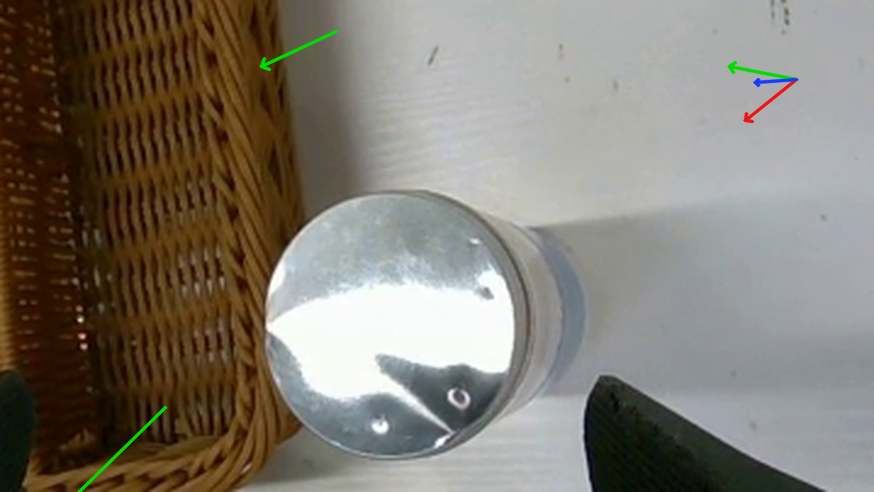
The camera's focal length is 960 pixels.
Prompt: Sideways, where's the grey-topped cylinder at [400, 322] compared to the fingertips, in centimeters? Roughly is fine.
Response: 2 right

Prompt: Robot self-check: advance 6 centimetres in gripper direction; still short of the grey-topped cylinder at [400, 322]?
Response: no

